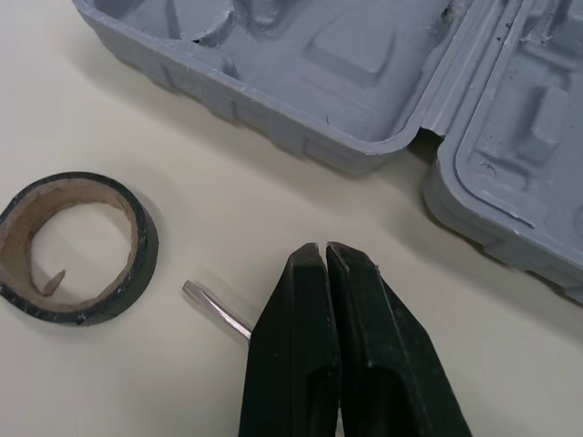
**how far away is point <538, 165> from the camera in this shot
In centimeters, please. Round it. Tell me briefly.**
12 centimeters.

**Next: depth of point <72, 101> minus depth of point <455, 196>. In centimeters, please. Round it. Tell me briefly.**
Around 2 centimeters deeper.

**Point <448, 64> vs point <174, 343>, which is nearer the lens? Answer in a sentence.**
It's point <174, 343>.

**depth of point <465, 119>
In centimeters, please. Round it. Tell me briefly.**
Roughly 11 centimeters.

**Where along the depth axis is point <86, 171>, counting from the camera? In centimeters, please. Round it. Tell me briefly.**
Around 11 centimeters.

**For the log: distance between point <465, 119> and point <538, 165>? In centimeters, please. Round it. Tell me briefly.**
approx 3 centimeters

**Give the 3D distance separating point <174, 343> and point <72, 101>. In centimeters, please. Round it. Answer in a sentence.**
I get 9 centimeters.

**Straight-line distance, point <86, 171> to point <455, 196>? In centimeters, please. Round it. Answer in a sentence.**
My estimate is 11 centimeters.

